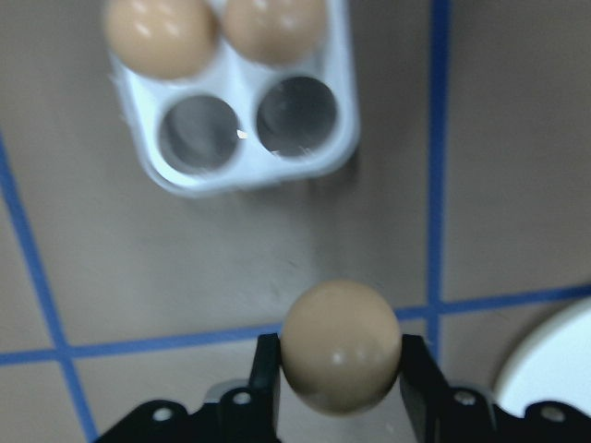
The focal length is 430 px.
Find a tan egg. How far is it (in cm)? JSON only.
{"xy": [341, 346], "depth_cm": 13.0}
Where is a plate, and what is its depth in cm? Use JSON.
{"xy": [551, 369], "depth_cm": 30.8}
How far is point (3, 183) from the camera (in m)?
0.234
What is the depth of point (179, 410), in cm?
10.7
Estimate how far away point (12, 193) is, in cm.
23.6
